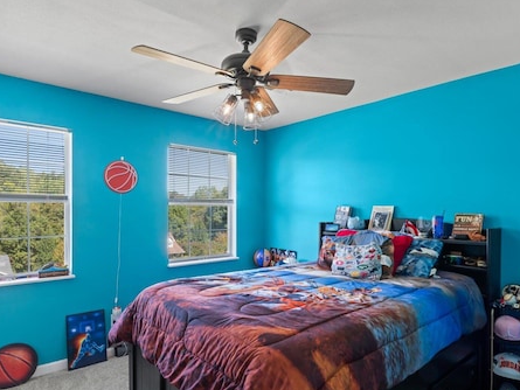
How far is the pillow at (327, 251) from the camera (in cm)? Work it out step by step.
Edges: (331, 236), (323, 269)
Actual size ≈ 32.2 cm
Size in the image = √((331 − 323)² + (269 − 236)²) = 34 px
Focal length ≈ 330 px
Distance from the camera = focal length × actual size / size in the image = 330 × 32.2 / 34 = 312.5 cm
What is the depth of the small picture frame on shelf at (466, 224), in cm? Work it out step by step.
Edges: (453, 224), (483, 224)
Actual size ≈ 25.5 cm
Size in the image = 483 − 453 = 30 px
Distance from the camera = focal length × actual size / size in the image = 330 × 25.5 / 30 = 280.5 cm
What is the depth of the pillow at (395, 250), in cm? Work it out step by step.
Edges: (391, 232), (391, 275)
Actual size ≈ 36.9 cm
Size in the image = 275 − 232 = 43 px
Distance from the camera = focal length × actual size / size in the image = 330 × 36.9 / 43 = 283.2 cm
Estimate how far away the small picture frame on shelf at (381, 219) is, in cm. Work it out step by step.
Edges: (369, 218), (392, 218)
Actual size ≈ 23.9 cm
Size in the image = 392 − 369 = 23 px
Distance from the camera = focal length × actual size / size in the image = 330 × 23.9 / 23 = 342.9 cm
